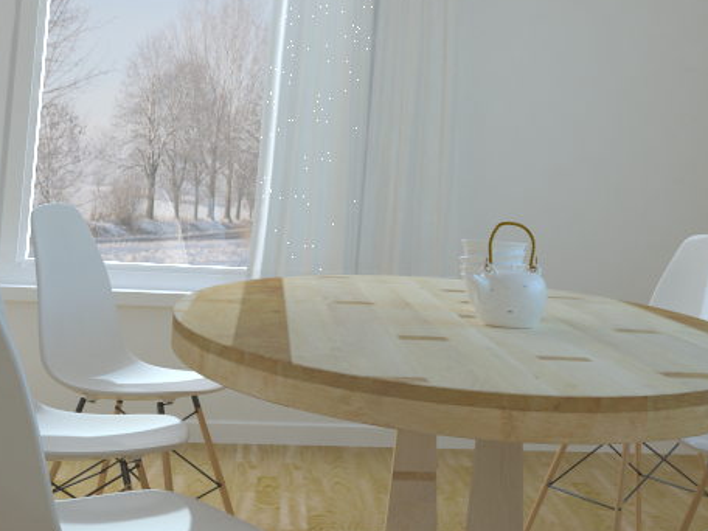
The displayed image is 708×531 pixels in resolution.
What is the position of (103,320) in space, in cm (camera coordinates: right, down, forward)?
(-66, 14, 381)

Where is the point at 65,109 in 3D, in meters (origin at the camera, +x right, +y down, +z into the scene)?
(-1.09, -0.60, 5.31)

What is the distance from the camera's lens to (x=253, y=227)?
207 inches

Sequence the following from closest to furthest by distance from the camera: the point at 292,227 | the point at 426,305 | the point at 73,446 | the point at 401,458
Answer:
the point at 73,446, the point at 426,305, the point at 401,458, the point at 292,227

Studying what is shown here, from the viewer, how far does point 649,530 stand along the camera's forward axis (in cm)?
424

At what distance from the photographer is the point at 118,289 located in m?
5.29

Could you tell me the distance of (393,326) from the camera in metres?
2.72

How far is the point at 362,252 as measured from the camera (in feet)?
17.2

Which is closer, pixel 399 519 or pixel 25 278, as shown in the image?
pixel 399 519

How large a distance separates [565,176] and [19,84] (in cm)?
211

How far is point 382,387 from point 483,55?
3450 mm

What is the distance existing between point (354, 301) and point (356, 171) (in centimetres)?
202

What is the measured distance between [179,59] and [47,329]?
2037 mm

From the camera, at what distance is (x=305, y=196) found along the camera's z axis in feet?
17.0

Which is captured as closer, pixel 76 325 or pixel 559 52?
pixel 76 325

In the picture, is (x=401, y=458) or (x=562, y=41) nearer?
(x=401, y=458)

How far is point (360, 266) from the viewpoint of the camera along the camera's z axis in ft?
17.2

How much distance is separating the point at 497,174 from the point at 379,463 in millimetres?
1168

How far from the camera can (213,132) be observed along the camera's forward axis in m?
5.35

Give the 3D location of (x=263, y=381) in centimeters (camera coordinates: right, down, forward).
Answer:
(-14, 18, 222)

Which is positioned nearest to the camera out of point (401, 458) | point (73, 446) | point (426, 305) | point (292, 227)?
point (73, 446)

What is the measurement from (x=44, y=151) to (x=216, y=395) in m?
1.12

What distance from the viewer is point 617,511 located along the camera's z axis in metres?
3.61
